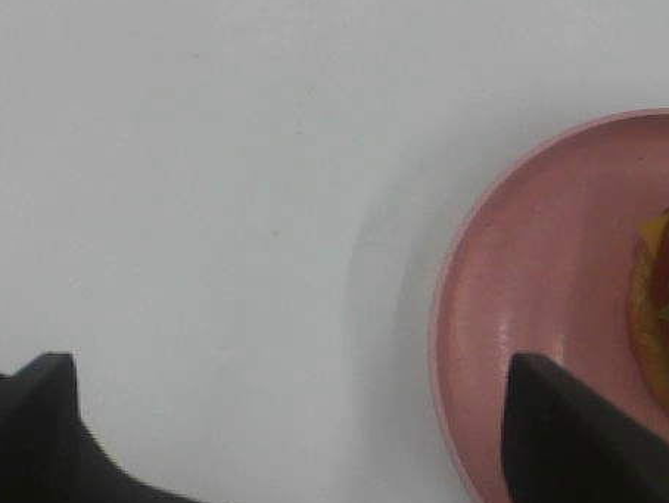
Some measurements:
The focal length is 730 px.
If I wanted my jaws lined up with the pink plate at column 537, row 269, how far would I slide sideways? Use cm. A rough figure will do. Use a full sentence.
In the left-right direction, the pink plate at column 537, row 269 is displaced from the claw by 11 centimeters to the right.
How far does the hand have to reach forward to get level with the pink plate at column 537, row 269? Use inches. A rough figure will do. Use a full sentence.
Depth-wise, along the approach, the pink plate at column 537, row 269 lies in front of the fingers by 7 inches.
